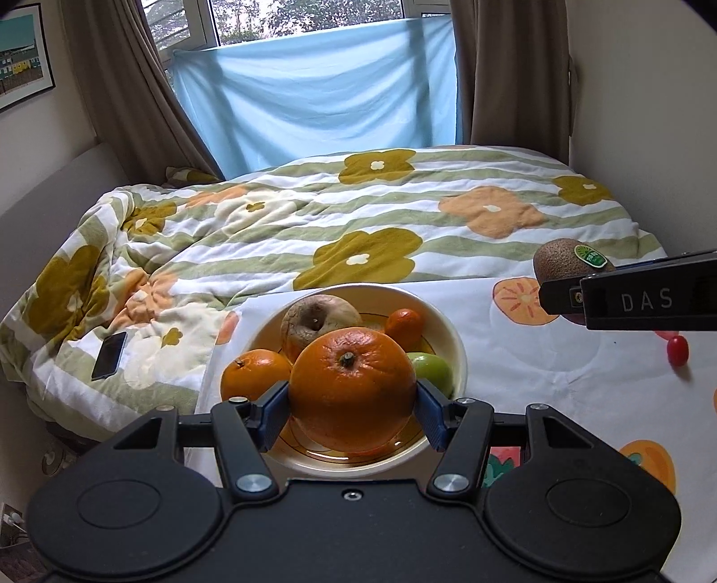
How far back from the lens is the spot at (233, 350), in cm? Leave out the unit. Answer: 34.7
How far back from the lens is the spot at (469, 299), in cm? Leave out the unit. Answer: 35.8
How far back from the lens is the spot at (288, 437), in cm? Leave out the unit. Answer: 26.1
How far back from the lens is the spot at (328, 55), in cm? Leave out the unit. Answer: 115.3
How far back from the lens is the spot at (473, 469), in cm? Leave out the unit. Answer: 6.6
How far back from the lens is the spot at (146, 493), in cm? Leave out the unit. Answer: 5.1
